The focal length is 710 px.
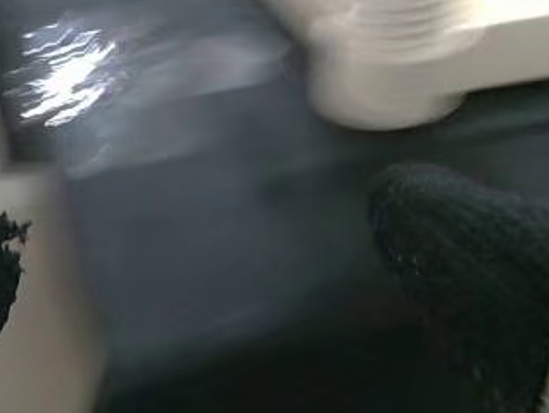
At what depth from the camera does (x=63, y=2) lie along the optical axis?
0.35 metres

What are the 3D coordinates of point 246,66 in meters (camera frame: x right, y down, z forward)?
(-0.012, -0.059, 0.295)

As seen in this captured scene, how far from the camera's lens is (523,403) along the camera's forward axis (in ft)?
0.26

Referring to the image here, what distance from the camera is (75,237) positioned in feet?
0.75

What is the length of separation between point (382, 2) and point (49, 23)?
0.574 ft

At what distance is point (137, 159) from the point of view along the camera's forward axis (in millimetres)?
253

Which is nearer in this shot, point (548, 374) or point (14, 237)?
point (548, 374)

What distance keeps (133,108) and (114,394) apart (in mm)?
127

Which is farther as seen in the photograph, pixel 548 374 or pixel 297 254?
pixel 297 254

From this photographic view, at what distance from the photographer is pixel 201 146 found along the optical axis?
0.26 meters

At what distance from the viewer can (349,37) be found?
250 millimetres

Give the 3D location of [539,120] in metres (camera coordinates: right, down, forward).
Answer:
(0.093, -0.031, 0.263)

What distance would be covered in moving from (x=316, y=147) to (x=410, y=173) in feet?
0.51

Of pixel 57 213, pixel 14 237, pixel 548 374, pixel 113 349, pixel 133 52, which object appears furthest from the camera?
pixel 133 52

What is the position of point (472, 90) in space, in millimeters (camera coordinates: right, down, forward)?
(73, -43, 273)

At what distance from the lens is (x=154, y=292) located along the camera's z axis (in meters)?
0.21

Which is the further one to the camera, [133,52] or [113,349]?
[133,52]

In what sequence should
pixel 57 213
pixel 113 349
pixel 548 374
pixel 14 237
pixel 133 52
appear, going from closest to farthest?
pixel 548 374 → pixel 14 237 → pixel 113 349 → pixel 57 213 → pixel 133 52

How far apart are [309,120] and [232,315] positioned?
0.304ft

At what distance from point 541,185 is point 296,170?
0.08 m

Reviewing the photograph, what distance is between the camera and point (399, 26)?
0.24 m

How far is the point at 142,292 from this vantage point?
210 millimetres

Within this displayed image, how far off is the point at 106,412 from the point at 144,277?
0.143 feet
